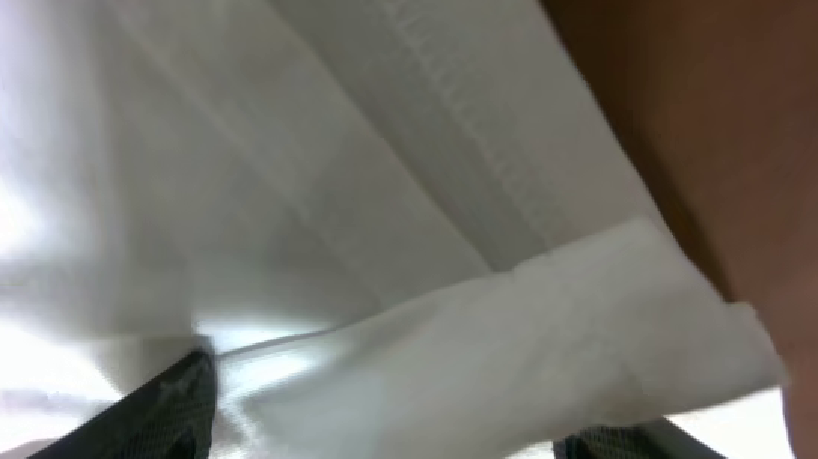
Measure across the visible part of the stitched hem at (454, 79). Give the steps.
Real span ≈ 2.9 cm
Edge pixels: (385, 137), (541, 8)
Span in pixels = √((541 - 385)² + (137 - 8)²) = 202 px
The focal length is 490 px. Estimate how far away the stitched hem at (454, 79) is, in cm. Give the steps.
Distance = focal length × real span / span in pixels = 490 × 2.9 / 202 = 7.0 cm
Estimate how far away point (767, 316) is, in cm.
8.9
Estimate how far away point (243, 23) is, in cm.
7.0
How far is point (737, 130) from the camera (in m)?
0.075
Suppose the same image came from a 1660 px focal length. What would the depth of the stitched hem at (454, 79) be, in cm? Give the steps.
Distance = focal length × real span / span in pixels = 1660 × 2.9 / 202 = 23.8 cm
